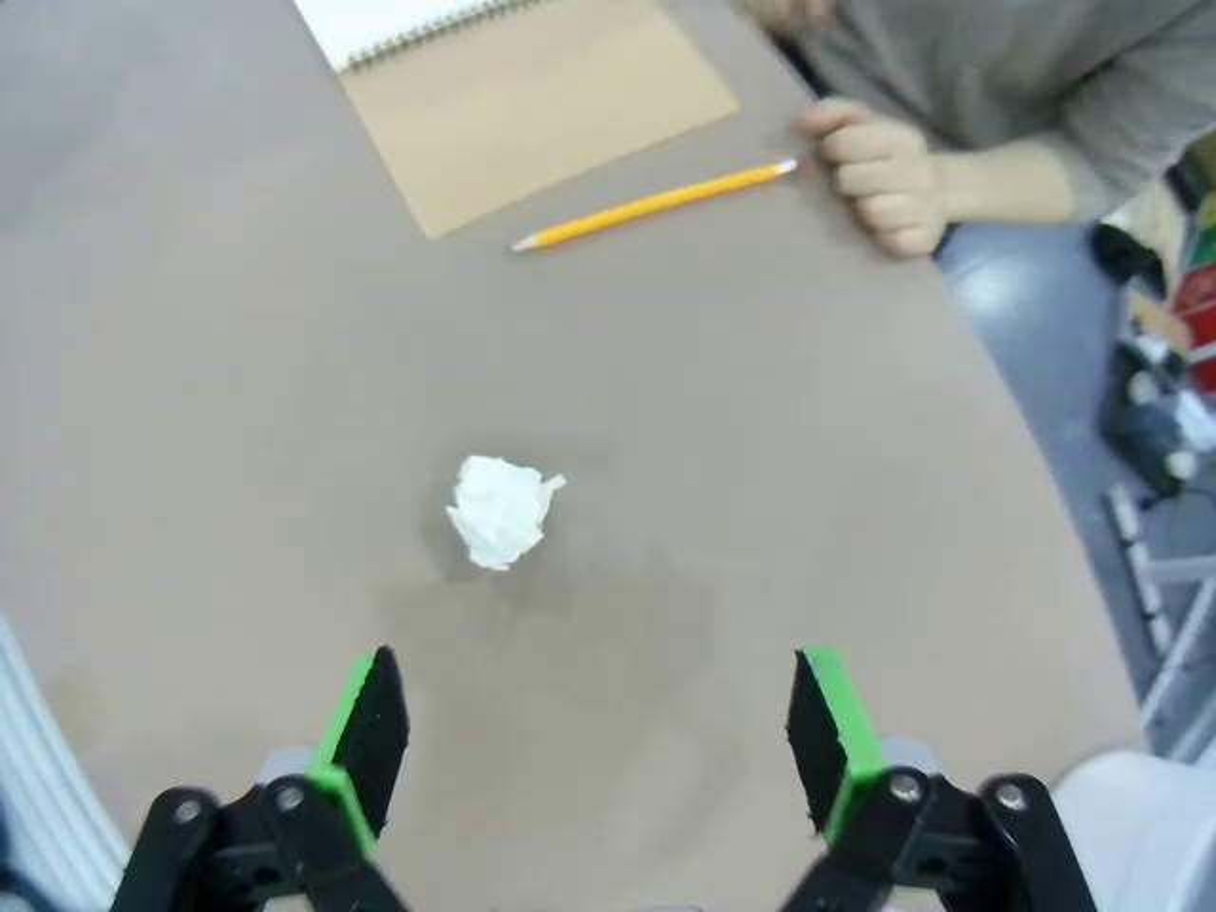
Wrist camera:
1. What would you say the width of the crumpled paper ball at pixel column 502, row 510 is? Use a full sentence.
Measured across, the crumpled paper ball at pixel column 502, row 510 comes to 4.3 centimeters.
